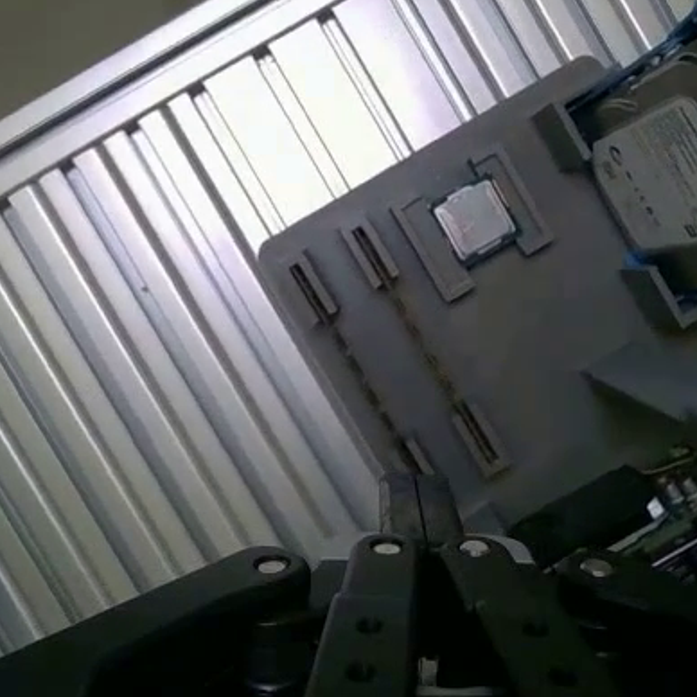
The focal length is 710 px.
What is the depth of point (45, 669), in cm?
7.9
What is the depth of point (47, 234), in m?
0.375
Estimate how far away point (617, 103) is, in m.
0.303
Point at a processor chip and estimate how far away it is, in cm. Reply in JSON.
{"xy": [476, 223], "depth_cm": 35.9}
